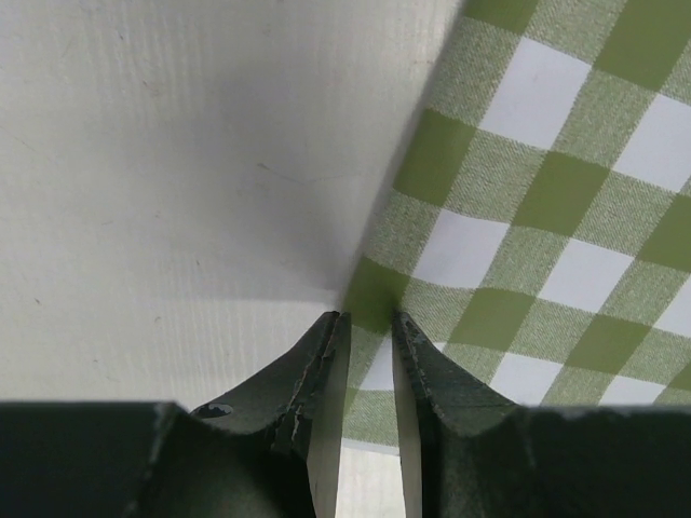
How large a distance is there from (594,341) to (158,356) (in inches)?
6.65

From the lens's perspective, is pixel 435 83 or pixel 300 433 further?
pixel 435 83

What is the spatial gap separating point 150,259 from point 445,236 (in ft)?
0.324

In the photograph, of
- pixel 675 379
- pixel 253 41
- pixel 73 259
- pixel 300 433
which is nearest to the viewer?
pixel 300 433

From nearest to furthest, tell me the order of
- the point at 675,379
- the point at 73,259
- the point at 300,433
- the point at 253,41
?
1. the point at 300,433
2. the point at 253,41
3. the point at 73,259
4. the point at 675,379

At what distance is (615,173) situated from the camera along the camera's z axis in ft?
0.474

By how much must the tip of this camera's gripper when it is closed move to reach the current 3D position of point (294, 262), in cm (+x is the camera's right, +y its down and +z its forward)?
(-2.7, -1.6, 1.3)

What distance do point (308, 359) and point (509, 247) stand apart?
9.1cm

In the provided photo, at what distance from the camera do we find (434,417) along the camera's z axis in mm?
67

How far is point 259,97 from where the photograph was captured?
0.139 meters

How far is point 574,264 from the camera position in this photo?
0.161 meters

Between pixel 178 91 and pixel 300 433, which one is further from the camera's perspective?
pixel 178 91

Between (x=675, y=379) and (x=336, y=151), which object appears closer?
(x=336, y=151)

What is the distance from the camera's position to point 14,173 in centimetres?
14.4

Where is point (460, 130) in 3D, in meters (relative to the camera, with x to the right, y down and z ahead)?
(0.036, -0.039, 0.140)

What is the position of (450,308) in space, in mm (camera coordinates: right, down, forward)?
(40, 18, 170)

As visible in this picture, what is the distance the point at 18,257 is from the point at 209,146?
0.073 meters

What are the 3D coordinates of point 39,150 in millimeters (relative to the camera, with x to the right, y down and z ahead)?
(-89, -32, 142)

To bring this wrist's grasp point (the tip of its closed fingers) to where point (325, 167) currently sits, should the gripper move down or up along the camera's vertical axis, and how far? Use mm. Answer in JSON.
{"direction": "up", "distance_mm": 46}

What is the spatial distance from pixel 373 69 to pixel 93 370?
146mm

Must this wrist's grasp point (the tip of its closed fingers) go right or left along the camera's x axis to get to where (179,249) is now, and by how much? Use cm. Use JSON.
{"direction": "left", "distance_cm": 6.4}

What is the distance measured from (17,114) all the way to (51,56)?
0.020 metres

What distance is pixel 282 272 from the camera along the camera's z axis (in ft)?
0.537

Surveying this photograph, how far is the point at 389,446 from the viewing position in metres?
0.201

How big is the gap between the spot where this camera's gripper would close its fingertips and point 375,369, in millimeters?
39

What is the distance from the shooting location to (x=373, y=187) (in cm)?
15.2

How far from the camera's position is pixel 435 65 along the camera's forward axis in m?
0.136
